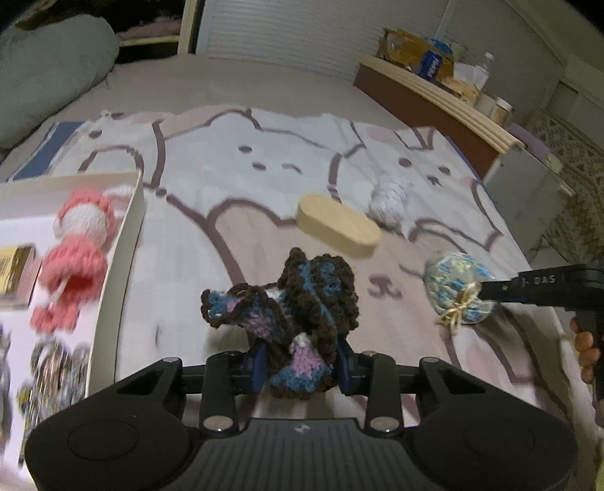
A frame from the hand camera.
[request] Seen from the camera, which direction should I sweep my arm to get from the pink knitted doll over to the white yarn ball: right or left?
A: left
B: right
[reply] B
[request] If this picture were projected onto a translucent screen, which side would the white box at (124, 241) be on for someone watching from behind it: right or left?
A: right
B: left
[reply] A
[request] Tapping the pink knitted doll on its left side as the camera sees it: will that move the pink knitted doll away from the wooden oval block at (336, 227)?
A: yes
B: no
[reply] B
